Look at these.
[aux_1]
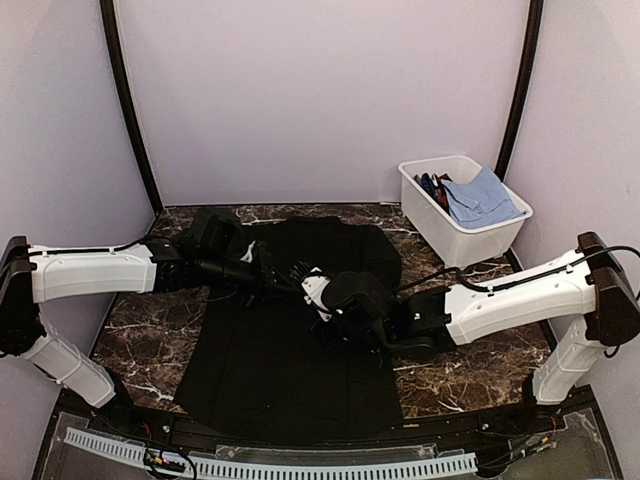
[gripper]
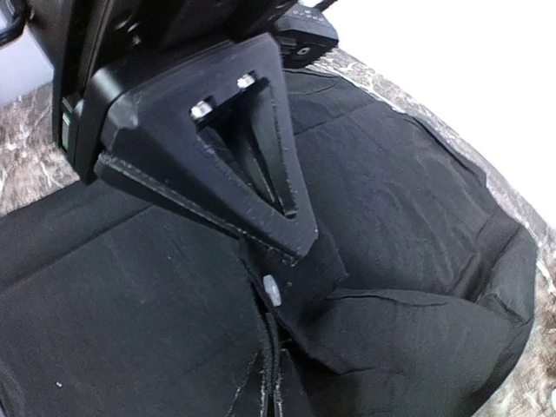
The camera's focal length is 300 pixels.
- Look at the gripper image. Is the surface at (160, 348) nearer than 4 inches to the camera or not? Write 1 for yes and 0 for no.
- 0
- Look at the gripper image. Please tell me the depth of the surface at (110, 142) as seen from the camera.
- 2.7 inches.
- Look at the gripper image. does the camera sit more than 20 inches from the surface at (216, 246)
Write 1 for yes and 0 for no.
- 0
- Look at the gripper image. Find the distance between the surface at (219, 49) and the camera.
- 3.0 inches.
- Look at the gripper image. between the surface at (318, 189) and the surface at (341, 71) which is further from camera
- The surface at (341, 71).
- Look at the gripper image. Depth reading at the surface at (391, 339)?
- 8.9 inches.
